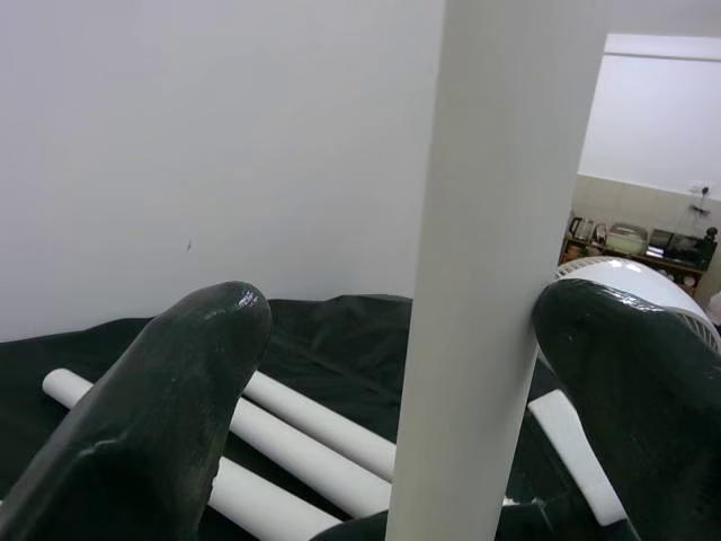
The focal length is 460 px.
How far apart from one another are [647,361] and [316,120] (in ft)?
2.646

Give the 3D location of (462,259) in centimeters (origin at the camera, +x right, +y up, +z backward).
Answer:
(1.8, 0.1, -8.9)

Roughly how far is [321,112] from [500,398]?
78.6cm

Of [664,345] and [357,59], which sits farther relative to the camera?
[357,59]

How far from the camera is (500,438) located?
0.340ft

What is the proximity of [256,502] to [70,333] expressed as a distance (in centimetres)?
36.8

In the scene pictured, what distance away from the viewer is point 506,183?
85 millimetres

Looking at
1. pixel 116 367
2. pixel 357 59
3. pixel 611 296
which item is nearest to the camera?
pixel 116 367

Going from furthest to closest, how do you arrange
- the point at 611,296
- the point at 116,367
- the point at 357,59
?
the point at 357,59
the point at 611,296
the point at 116,367

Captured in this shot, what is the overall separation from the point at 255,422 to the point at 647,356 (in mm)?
424

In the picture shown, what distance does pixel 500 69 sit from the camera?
0.260 feet

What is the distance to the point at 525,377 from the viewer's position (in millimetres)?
102

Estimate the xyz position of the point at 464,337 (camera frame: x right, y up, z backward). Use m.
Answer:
(0.020, -0.015, -0.094)

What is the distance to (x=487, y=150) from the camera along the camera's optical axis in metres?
0.084

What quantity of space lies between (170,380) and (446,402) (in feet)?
0.192

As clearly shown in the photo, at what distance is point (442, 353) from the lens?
0.316ft

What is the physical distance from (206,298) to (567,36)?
7.8cm

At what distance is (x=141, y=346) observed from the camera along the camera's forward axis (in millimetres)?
65

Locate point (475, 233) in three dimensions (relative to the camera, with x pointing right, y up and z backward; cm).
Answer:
(2.1, 0.6, -8.8)

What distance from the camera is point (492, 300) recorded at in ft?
0.302

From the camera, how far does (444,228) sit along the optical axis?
0.089 m

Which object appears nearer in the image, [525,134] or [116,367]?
[116,367]
